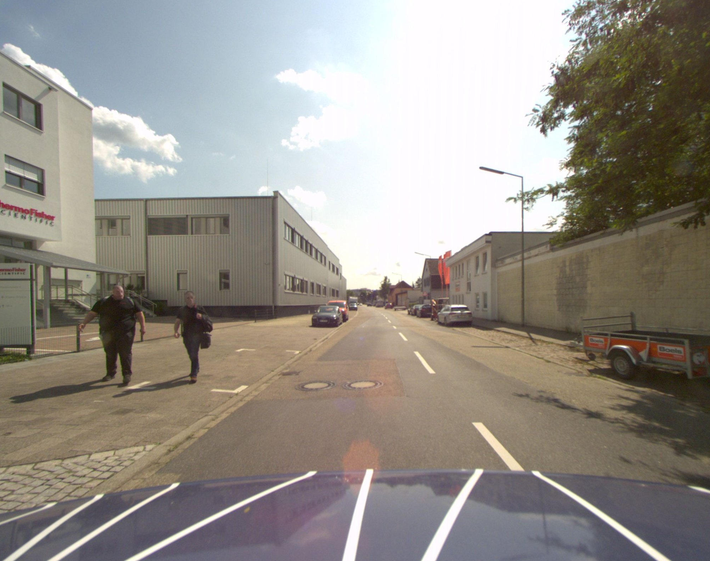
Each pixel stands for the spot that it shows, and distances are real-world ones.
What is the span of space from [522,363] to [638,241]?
5711 mm

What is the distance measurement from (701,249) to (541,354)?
4.77 meters

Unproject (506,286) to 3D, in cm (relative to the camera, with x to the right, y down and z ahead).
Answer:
(1003, 44, 2093)

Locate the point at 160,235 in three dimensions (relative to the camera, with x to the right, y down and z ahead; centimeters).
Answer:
(-1674, -372, 2932)

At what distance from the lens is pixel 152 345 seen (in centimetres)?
1204

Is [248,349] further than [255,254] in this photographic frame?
No

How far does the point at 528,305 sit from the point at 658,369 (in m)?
12.7

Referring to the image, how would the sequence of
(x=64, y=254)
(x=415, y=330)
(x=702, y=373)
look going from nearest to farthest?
(x=702, y=373) → (x=415, y=330) → (x=64, y=254)

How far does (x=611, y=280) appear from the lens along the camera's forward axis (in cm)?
1121

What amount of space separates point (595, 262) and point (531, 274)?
5414 millimetres

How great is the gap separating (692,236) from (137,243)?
1374 inches

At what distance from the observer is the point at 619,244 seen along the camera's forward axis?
10.9 m

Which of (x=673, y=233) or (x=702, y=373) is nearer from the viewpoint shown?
(x=702, y=373)

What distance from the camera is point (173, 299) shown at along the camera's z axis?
28.9m

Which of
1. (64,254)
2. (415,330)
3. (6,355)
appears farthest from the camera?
(64,254)

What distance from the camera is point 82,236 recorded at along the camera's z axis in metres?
22.4

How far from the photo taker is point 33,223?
1845cm

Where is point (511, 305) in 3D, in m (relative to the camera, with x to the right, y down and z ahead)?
(9.96, 1.64, 19.92)

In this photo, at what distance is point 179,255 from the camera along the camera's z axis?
29.0 meters

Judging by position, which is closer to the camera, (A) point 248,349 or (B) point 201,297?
(A) point 248,349

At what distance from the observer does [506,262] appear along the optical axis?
67.6 feet

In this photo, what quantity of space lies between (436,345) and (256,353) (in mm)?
6478

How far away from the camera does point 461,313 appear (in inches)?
818
